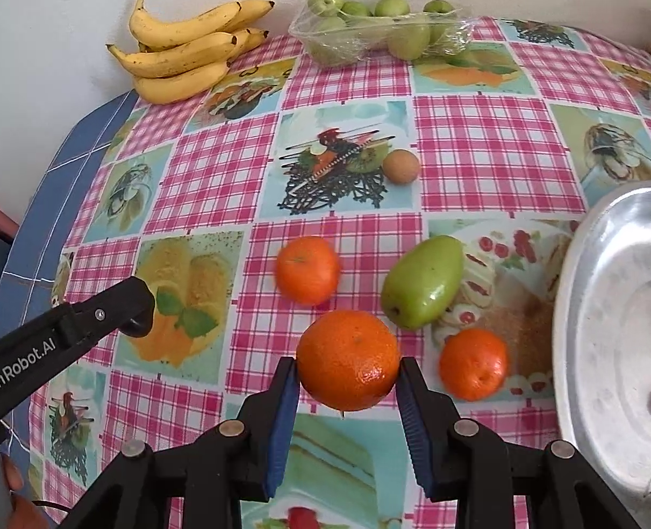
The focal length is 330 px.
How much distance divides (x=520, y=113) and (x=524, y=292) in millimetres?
162

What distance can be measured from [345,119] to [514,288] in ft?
0.633

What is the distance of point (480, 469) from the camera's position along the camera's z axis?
57mm

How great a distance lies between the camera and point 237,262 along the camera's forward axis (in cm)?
23.5

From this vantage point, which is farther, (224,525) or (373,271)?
(373,271)

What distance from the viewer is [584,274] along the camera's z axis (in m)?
0.149

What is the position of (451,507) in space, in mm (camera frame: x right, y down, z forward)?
(66, 130, 133)

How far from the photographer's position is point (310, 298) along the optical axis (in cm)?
18.6

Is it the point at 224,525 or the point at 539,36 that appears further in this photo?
the point at 539,36

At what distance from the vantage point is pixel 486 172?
0.695 feet

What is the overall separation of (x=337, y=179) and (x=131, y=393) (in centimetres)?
23.3

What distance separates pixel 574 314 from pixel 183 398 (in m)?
0.257

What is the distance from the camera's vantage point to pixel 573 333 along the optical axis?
145 millimetres

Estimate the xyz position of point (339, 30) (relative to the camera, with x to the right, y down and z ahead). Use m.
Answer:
(0.009, -0.217, 0.249)

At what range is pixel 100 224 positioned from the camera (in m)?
0.315

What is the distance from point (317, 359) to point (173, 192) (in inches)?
10.19

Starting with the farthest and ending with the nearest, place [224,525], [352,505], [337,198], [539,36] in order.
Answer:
1. [539,36]
2. [337,198]
3. [352,505]
4. [224,525]

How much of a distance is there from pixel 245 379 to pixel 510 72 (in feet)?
1.158

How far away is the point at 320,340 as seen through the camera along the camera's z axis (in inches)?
4.31

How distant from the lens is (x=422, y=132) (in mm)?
240

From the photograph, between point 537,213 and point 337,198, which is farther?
point 337,198

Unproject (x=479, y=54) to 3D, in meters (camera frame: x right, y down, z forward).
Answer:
(0.159, -0.228, 0.272)

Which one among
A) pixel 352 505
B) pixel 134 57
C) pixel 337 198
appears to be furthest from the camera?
pixel 134 57
